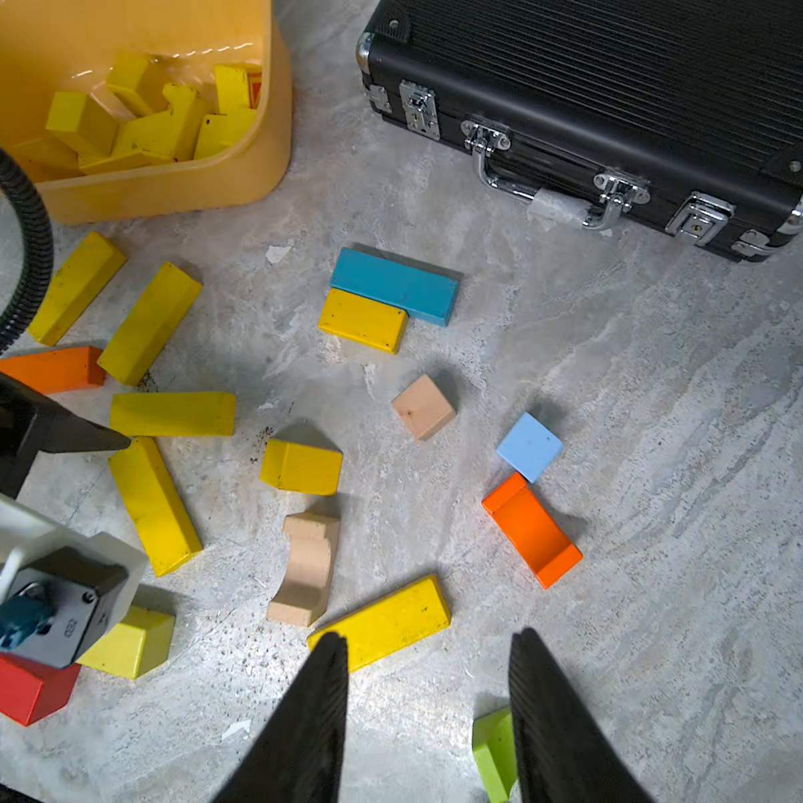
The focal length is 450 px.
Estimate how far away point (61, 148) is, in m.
0.363
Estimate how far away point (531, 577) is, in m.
0.296
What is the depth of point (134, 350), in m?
0.338
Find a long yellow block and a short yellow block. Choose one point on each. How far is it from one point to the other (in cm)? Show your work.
Long yellow block: at (399, 620), depth: about 28.7 cm
Short yellow block: at (127, 358), depth: about 33.7 cm
Offset across the image: about 26.0 cm
Depth offset = 33.7 - 28.7 = 5.0 cm
Total distance = sqrt(offset across the image^2 + depth offset^2) = sqrt(26.0^2 + 5.0^2) = 26.5 cm
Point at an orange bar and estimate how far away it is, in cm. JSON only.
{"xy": [533, 533], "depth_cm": 29.0}
